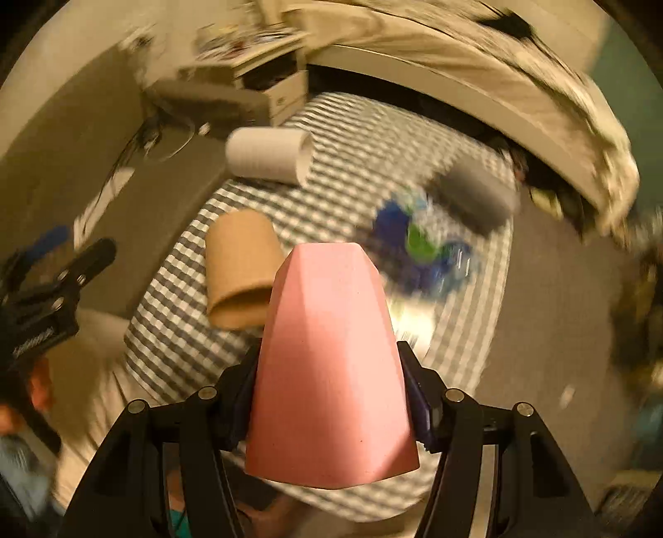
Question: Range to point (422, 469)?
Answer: About 19.8 cm from the camera.

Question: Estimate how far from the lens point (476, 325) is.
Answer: 25.4 cm or so.

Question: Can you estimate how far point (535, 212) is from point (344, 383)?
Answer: approx 140.0 cm

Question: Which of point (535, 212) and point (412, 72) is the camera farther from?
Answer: The farther one is point (535, 212).

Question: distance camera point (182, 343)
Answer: Estimated at 24.3 cm.

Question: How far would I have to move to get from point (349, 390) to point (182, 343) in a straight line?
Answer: 24.2 cm or so.

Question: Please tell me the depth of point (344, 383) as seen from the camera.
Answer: I'd say 7.6 cm.

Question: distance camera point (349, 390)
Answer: Point (349, 390) sits about 7.5 cm away.

